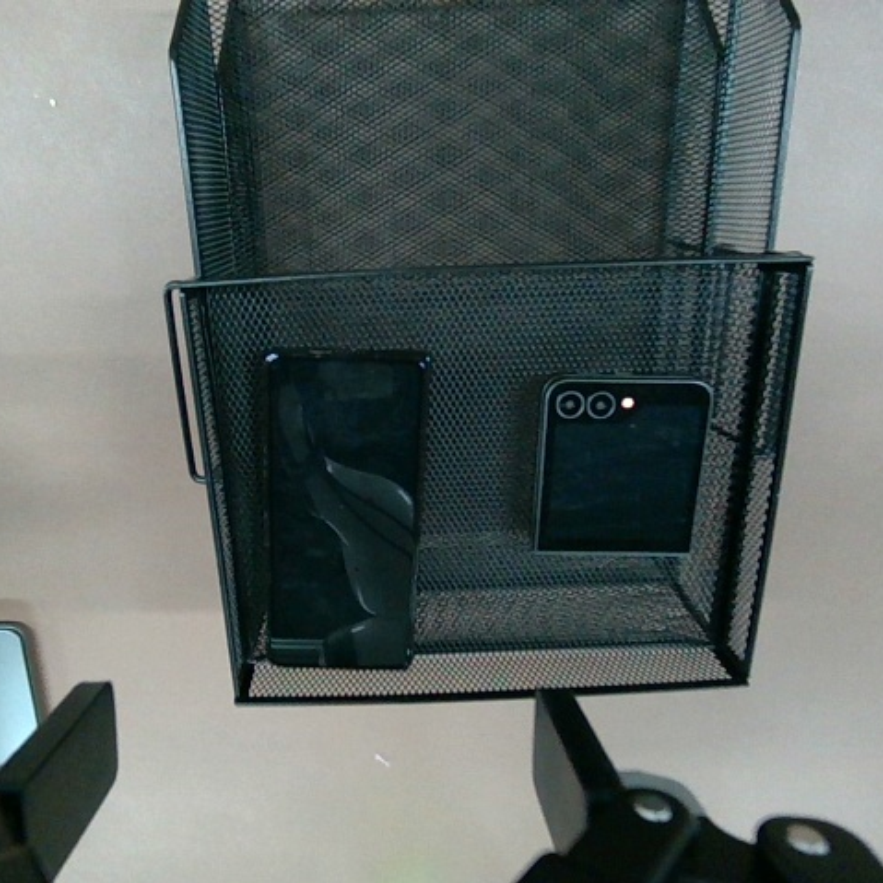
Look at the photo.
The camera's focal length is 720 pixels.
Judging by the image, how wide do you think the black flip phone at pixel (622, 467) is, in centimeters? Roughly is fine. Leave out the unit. 7
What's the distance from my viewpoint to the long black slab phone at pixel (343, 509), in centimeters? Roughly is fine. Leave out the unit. 32
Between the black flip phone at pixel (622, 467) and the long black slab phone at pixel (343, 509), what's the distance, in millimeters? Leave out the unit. 124
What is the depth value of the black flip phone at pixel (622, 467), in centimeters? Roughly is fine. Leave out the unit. 31
